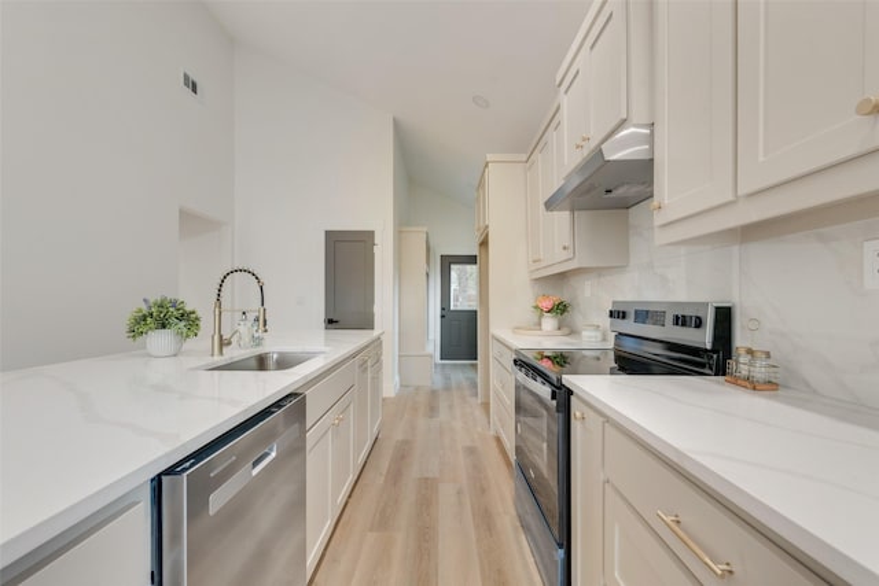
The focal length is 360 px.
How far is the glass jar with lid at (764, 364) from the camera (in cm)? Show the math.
Edge pixels: (764, 350), (764, 384)
Actual size ≈ 9.5 cm
Apparent size = 384 − 350 = 34 px
Depth = focal length × actual size / apparent size = 360 × 9.5 / 34 = 100.6 cm
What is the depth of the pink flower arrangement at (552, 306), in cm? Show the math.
Edge pixels: (534, 303), (569, 307)
Actual size ≈ 27.1 cm
Apparent size = √((569 − 534)² + (307 − 303)²) = 35 px
Depth = focal length × actual size / apparent size = 360 × 27.1 / 35 = 278.7 cm
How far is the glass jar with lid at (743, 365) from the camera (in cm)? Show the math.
Edge pixels: (745, 346), (740, 378)
Actual size ≈ 9.5 cm
Apparent size = √((745 − 740)² + (378 − 346)²) = 32 px
Depth = focal length × actual size / apparent size = 360 × 9.5 / 32 = 106.9 cm
